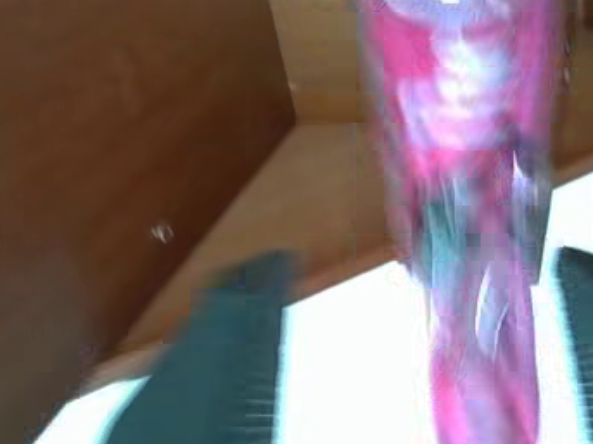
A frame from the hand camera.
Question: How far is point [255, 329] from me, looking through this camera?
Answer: The distance between the lens and point [255, 329] is 0.080 meters.

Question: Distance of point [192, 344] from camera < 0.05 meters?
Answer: no

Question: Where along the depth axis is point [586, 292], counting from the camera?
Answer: The estimated depth of point [586, 292] from the camera is 0.091 meters.

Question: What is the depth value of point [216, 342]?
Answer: Relative to the camera, point [216, 342] sits at a depth of 0.078 meters.

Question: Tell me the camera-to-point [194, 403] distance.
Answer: Relative to the camera, point [194, 403] sits at a depth of 0.070 meters.

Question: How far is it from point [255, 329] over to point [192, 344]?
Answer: From point [255, 329] to point [192, 344] it is 0.007 meters.

